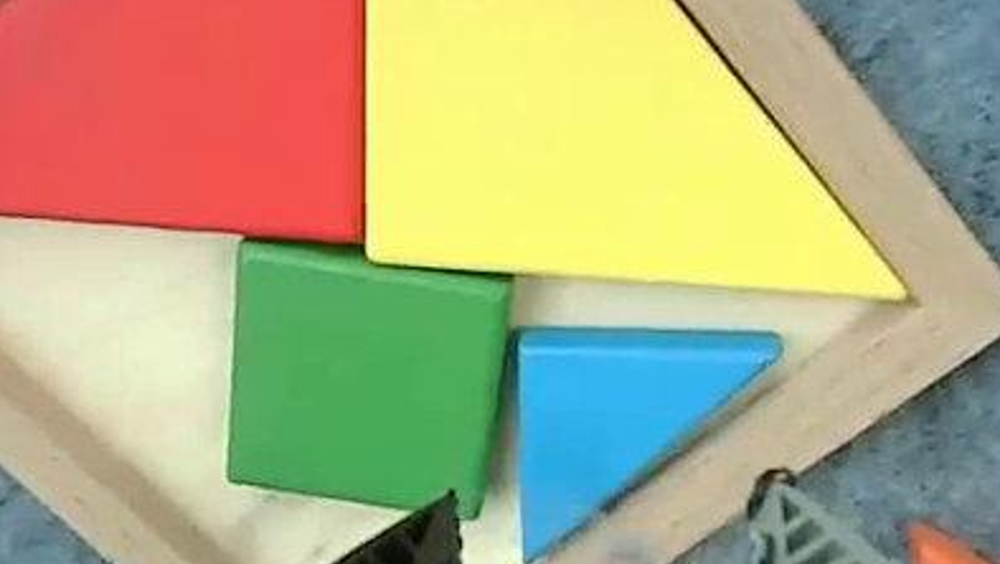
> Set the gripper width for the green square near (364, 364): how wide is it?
around 3.6 cm
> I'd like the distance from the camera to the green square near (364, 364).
around 15.2 cm
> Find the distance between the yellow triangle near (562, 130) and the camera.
around 13.9 cm
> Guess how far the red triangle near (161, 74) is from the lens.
around 13.9 cm
